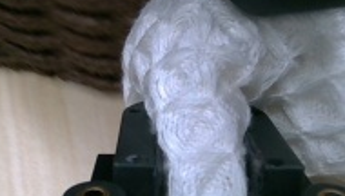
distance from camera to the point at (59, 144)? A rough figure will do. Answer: 162 mm.
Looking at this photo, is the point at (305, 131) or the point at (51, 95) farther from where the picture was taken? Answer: The point at (51, 95).
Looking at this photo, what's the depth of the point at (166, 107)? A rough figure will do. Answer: 77 mm.
